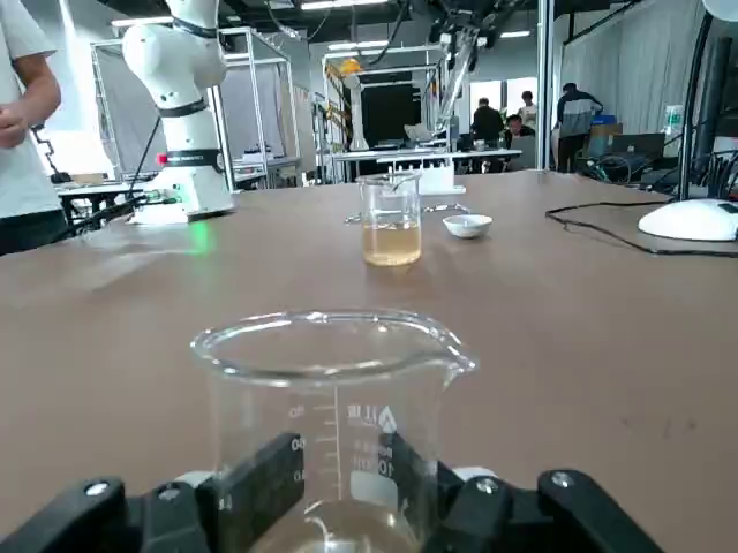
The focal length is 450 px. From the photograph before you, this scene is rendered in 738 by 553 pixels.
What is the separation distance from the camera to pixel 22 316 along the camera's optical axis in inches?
17.14

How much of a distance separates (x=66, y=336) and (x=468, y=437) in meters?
0.345

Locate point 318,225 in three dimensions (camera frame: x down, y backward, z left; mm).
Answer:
(-98, -824, 95)

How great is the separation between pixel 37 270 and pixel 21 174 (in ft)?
1.813

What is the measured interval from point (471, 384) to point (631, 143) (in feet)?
4.709

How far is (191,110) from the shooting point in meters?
0.950

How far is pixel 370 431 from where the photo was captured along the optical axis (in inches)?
4.50

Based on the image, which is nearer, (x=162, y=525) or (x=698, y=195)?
(x=162, y=525)

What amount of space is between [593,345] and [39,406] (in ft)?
1.163

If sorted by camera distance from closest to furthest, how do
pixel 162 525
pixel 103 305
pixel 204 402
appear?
pixel 162 525
pixel 204 402
pixel 103 305

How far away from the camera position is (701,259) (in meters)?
0.465

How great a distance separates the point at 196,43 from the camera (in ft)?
3.069

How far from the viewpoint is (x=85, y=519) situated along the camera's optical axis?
9.9 centimetres

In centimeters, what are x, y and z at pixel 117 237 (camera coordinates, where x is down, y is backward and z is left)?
(-7.7, -84.5, 48.3)

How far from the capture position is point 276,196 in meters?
1.394

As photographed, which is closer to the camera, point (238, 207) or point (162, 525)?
point (162, 525)

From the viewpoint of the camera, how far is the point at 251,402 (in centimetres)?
11.3

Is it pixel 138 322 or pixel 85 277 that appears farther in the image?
pixel 85 277

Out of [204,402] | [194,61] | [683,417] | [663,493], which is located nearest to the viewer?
[663,493]

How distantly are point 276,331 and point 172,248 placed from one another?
0.606 metres

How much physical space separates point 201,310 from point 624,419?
0.348m

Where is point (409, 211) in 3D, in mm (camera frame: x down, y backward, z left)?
(-77, -510, -45)

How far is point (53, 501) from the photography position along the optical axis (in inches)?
4.04
